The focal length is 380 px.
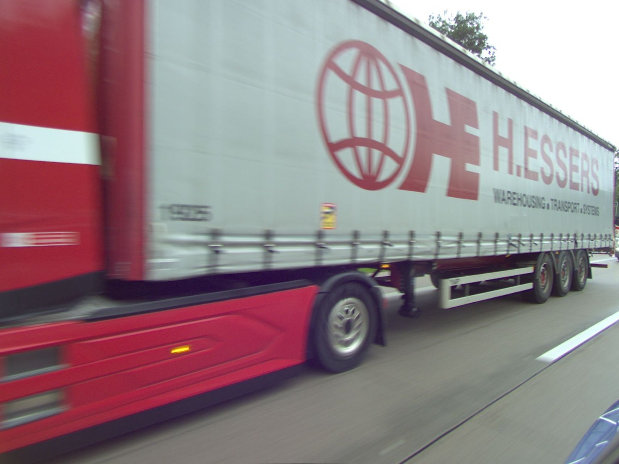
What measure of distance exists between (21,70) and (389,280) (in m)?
5.12

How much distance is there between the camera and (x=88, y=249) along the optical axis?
2.43 metres

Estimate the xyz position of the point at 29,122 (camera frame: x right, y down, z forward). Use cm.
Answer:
(-163, -61, 220)

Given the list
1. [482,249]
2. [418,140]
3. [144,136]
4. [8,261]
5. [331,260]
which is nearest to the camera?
[8,261]

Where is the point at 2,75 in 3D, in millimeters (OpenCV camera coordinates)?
(-1708, -835, 2098)

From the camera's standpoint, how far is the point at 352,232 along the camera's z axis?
3.90m

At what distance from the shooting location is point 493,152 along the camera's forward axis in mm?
6111

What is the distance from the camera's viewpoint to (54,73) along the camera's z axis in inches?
89.4

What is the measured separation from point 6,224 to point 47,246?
0.23 metres

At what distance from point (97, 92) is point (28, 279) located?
3.87 ft

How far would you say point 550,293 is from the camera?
8.09 m

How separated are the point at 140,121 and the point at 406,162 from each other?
304 cm

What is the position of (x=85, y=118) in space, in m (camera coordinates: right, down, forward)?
(-1.40, -0.68, 2.38)

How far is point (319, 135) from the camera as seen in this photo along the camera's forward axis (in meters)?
3.65

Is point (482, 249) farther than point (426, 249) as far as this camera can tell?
Yes

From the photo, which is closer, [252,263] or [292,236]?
[252,263]

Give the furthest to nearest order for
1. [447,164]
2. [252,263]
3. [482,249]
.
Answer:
1. [482,249]
2. [447,164]
3. [252,263]

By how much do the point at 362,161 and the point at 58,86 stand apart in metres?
2.73

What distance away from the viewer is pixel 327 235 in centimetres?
367

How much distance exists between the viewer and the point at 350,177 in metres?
3.95

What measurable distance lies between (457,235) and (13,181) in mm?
4895

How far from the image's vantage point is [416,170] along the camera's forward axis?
4745 millimetres

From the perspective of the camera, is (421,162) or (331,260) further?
(421,162)
